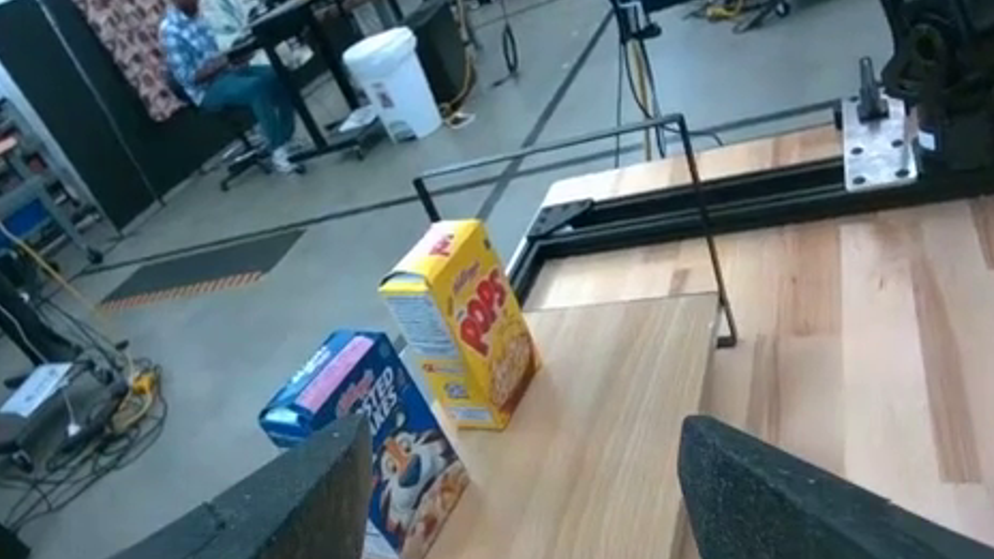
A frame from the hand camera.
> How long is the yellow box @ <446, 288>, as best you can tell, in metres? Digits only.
0.131
